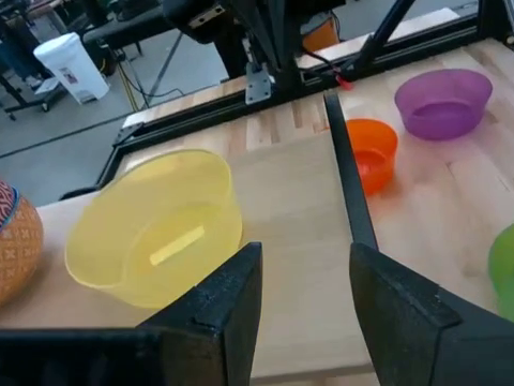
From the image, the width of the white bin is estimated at 0.39 m.
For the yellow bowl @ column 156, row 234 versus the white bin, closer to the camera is the yellow bowl.
